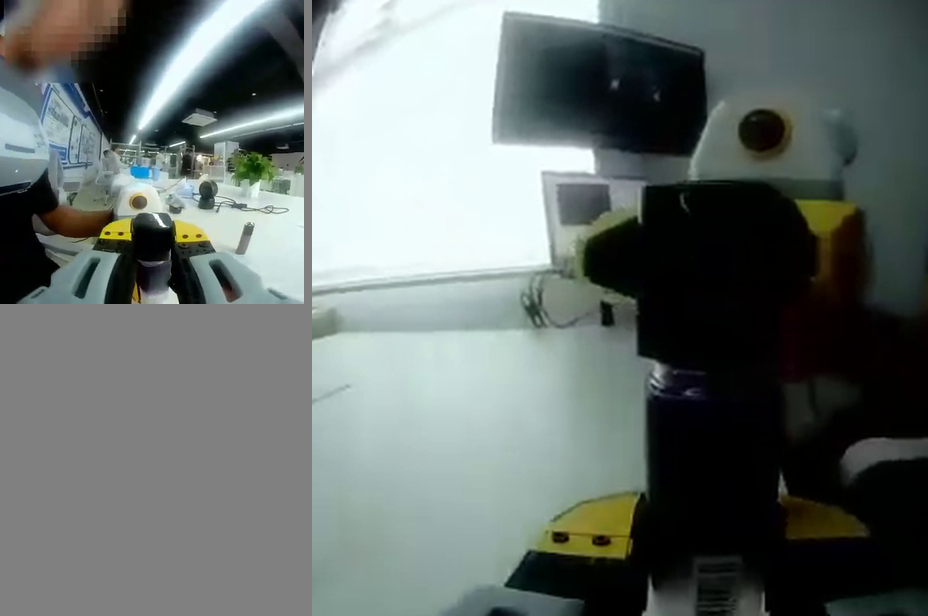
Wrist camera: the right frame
Input: Estimate the distance that separates the cosmetic bottle @ <710, 491> and the spot at pixel <501, 33>. Answer in a sentence.
Output: The straight-line distance between the cosmetic bottle @ <710, 491> and the spot at pixel <501, 33> is 107.9 cm.
Input: Which lies at a shorter distance from the camera: the black cap @ <704, 273> or the white table @ <429, 453>? Answer in a sentence.
Output: In this photo, of the black cap @ <704, 273> and the white table @ <429, 453>, the one closer to the camera is the black cap.
Input: What is the distance between the camera and the spot at pixel <527, 207>? Answer in a sentence.
Output: Along the camera's viewing axis, the spot at pixel <527, 207> is 133.2 cm out.
Input: Which is closer to the camera if you compare the cosmetic bottle @ <710, 491> and the spot at pixel <886, 83>? Answer in a sentence.
Output: Of the two, the cosmetic bottle @ <710, 491> and the spot at pixel <886, 83>, the one nearest the camera is the cosmetic bottle @ <710, 491>.
Input: Quick sanity check: the spot at pixel <406, 279> more than 60 cm out from the camera? (Y/N)
Output: Y
